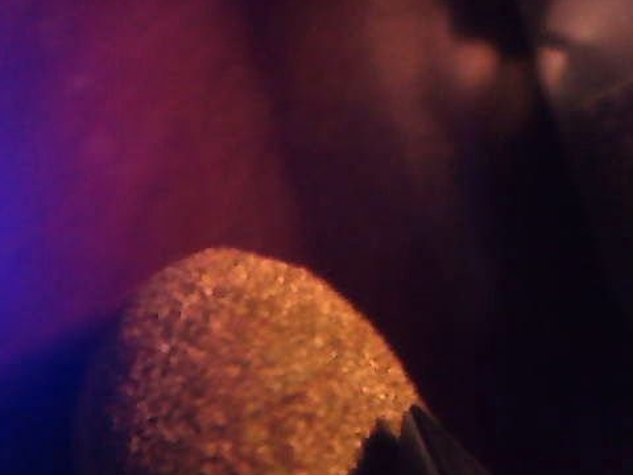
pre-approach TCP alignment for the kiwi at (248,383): 1.2 centimeters to the right / 0.1 centimeters up
